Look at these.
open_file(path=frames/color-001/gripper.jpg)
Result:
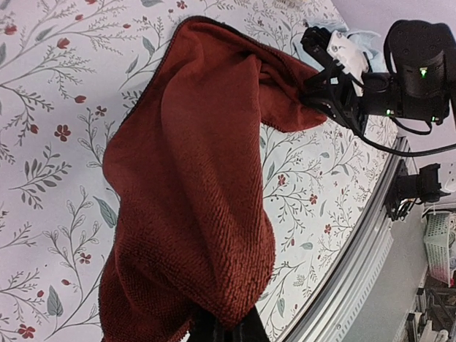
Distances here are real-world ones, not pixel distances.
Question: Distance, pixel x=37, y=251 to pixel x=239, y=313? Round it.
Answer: approx 0.22 metres

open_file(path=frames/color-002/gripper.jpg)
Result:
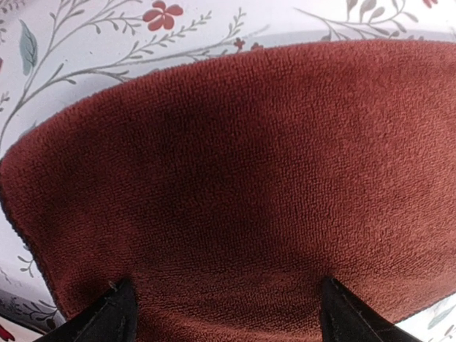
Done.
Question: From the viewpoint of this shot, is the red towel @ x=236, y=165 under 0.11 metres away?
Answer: Yep

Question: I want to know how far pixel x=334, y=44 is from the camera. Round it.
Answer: That's 0.07 metres.

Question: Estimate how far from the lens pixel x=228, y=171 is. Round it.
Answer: Its depth is about 0.09 metres.

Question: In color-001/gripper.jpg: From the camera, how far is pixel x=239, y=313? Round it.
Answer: About 0.07 metres.

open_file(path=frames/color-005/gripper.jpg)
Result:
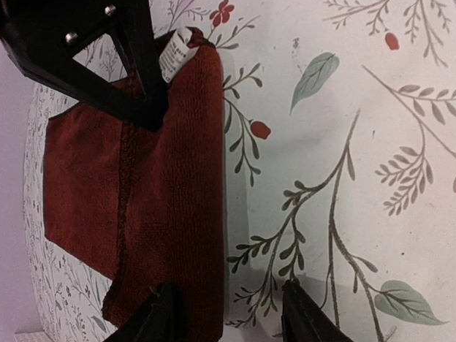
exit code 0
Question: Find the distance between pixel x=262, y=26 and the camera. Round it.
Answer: Close to 0.11 metres.

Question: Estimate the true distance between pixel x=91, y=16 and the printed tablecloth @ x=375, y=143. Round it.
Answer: Somewhere around 0.12 metres.

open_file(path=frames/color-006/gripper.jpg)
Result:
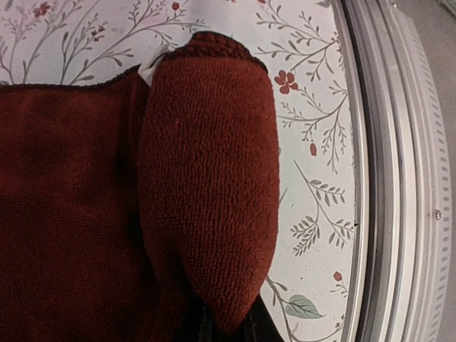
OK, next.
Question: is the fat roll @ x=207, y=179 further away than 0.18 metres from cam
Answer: Nope

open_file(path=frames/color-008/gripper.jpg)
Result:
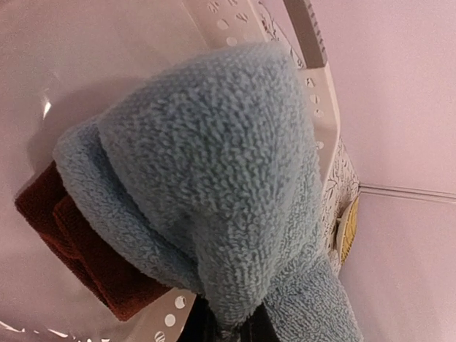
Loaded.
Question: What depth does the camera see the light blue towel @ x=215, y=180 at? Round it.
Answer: 0.06 metres, roughly.

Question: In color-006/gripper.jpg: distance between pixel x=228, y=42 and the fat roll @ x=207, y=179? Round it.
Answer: My estimate is 0.06 metres.

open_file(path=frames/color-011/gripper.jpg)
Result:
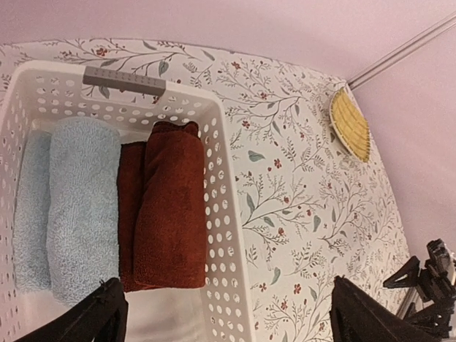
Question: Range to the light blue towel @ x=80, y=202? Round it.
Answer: Estimated at 0.17 metres.

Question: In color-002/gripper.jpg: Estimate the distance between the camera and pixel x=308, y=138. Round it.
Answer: Roughly 0.08 metres.

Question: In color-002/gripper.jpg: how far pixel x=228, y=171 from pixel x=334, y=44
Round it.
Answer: I'd say 0.06 metres.

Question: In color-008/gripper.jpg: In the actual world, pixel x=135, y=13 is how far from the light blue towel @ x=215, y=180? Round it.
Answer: Best guess: 0.13 metres.

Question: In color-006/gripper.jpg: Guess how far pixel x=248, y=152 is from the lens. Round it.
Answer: Pixel x=248, y=152 sits about 0.08 metres away.

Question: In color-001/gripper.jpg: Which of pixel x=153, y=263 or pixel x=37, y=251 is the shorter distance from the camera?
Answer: Pixel x=153, y=263 is nearer the lens.

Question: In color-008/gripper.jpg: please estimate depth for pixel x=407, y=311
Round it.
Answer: Maybe 0.59 metres.

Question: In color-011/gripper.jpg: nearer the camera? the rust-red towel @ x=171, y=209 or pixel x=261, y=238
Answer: The rust-red towel @ x=171, y=209 is closer to the camera.

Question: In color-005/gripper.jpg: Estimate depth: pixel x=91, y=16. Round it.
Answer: Its depth is about 0.08 metres.

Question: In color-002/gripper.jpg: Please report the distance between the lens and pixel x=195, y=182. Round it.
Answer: 0.09 metres from the camera.

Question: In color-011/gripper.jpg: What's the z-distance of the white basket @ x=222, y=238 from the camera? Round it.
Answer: The camera is 0.23 metres from the white basket @ x=222, y=238.

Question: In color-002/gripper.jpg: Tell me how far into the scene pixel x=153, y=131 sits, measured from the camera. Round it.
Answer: Pixel x=153, y=131 sits about 0.08 metres away.

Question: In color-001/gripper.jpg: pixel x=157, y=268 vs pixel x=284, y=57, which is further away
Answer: Pixel x=284, y=57 is farther.

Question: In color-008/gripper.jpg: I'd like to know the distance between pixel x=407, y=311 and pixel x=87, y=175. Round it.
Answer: It comes to 0.96 metres.

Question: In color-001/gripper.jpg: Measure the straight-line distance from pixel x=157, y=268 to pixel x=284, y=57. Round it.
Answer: 0.32 metres or so.

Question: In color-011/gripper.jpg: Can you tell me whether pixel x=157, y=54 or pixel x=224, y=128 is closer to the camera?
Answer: It looks like pixel x=224, y=128 is nearer.

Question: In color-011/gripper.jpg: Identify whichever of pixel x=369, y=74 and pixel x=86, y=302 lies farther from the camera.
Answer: I'd go with pixel x=369, y=74.

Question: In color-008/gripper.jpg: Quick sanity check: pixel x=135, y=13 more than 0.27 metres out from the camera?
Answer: Nope

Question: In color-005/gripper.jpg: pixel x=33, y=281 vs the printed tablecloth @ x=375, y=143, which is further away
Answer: Pixel x=33, y=281 lies farther out.

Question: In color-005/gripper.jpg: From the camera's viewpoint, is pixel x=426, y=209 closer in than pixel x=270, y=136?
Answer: Yep

